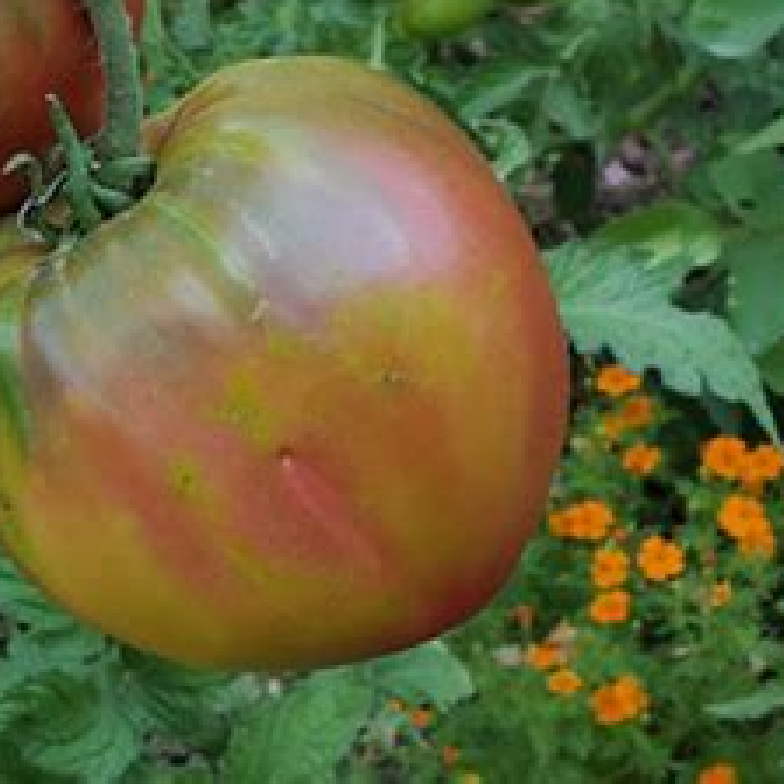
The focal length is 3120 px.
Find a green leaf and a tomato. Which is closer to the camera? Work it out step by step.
Green leaf: at (652, 323), depth: about 66.0 cm
Tomato: at (267, 379), depth: about 45.8 cm
Depths: 45.8 < 66.0
Answer: tomato
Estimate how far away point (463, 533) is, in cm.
47.0
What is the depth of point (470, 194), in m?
0.475
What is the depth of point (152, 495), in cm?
46.1
